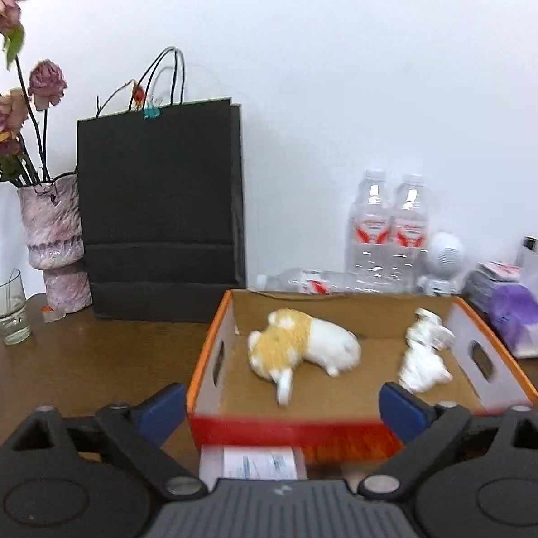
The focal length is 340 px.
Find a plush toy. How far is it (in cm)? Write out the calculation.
Location: (294, 336)
Opposite edges: (254, 372), (337, 325)
Apparent span = √((337 − 254)² + (372 − 325)²) = 95 px
Physical span ≈ 11.7 cm
Distance = focal length × physical span ÷ apparent span = 340 × 11.7 ÷ 95 = 41.9 cm
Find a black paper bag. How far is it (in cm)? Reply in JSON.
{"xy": [161, 182], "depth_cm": 43.1}
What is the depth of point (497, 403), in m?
0.323
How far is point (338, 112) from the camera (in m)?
0.484
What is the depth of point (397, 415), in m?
0.122
